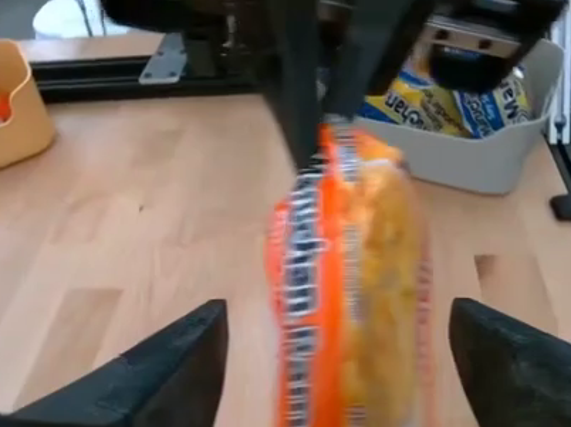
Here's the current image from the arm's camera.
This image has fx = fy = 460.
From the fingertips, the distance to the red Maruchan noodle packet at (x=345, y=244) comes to 21 mm.
